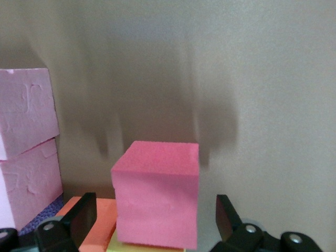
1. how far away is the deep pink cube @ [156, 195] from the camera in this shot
Close to 135 millimetres.
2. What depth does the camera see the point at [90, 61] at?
Depth: 175 millimetres.
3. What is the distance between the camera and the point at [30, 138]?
Somewhere near 163 millimetres.
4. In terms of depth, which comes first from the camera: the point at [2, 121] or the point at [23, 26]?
The point at [2, 121] is nearer.
